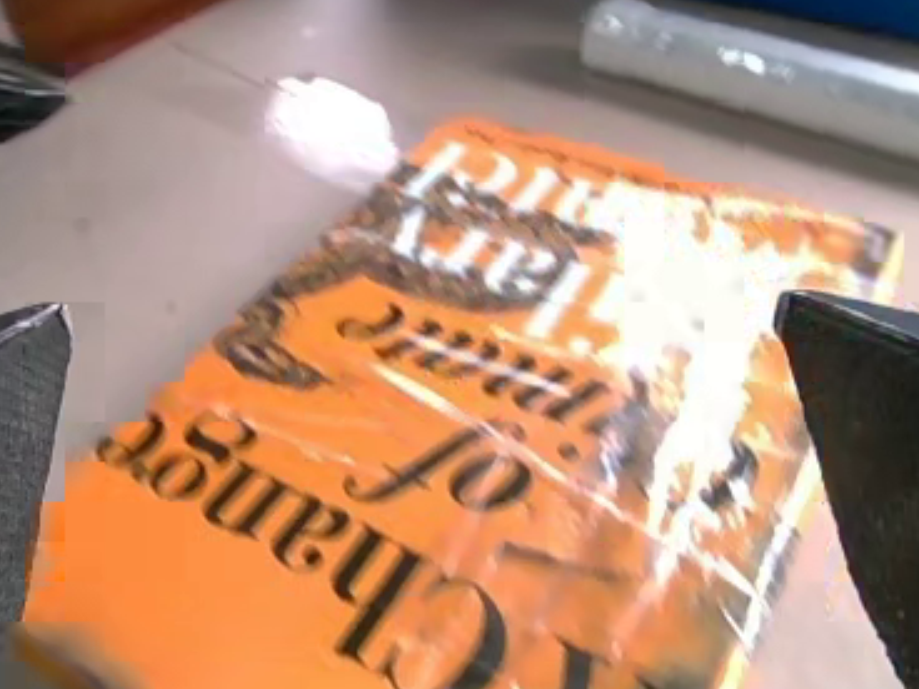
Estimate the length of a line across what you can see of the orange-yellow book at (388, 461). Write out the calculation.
Real span: about 13.4 cm
Opposite edges: (171, 385), (772, 597)
Span in pixels = sqrt((772 - 171)^2 + (597 - 385)^2) = 637 px
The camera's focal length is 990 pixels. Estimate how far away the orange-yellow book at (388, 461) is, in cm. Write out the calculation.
Distance = focal length * real span / span in pixels = 990 * 13.4 / 637 = 20.8 cm
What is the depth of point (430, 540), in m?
0.196
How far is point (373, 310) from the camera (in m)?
0.249
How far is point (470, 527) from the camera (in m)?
0.197
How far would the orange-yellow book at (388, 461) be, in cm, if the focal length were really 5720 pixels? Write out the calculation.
Distance = focal length * real span / span in pixels = 5720 * 13.4 / 637 = 120.3 cm
